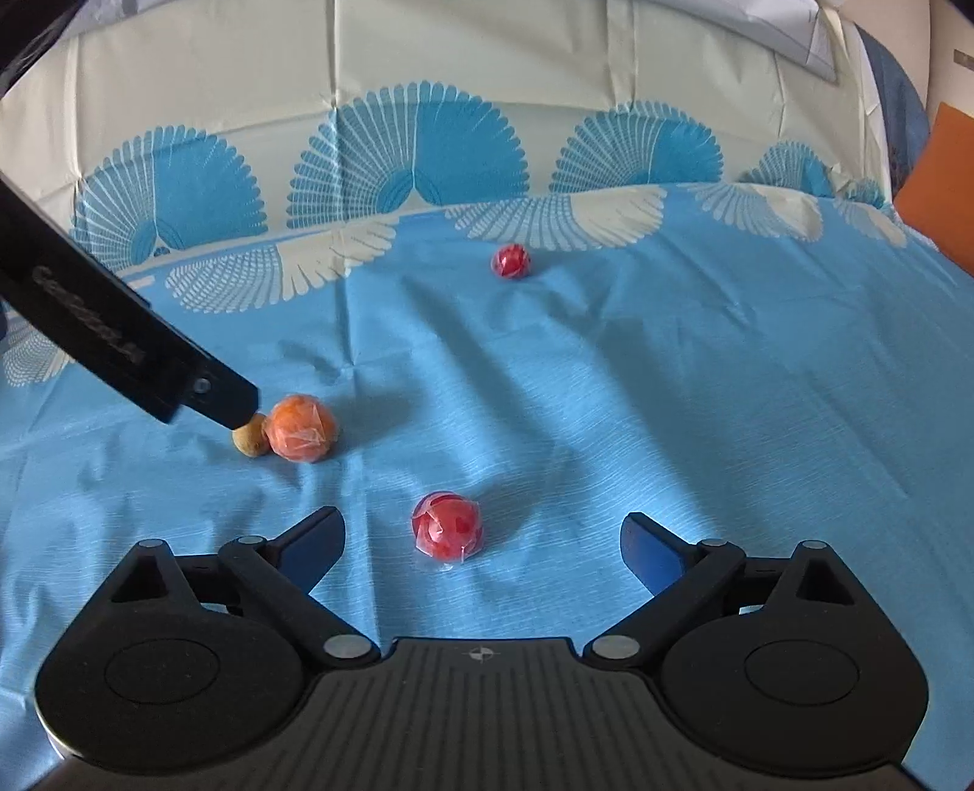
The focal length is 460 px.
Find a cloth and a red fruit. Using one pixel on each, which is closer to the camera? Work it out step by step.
Cloth: at (669, 396), depth ≈ 26.1 cm
Red fruit: at (447, 526), depth ≈ 18.3 cm
Depths: 18.3 < 26.1
Answer: red fruit
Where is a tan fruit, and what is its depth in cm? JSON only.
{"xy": [249, 442], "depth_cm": 23.2}
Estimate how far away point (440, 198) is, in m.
0.47
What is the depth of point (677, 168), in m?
0.50
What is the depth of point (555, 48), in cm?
39.4
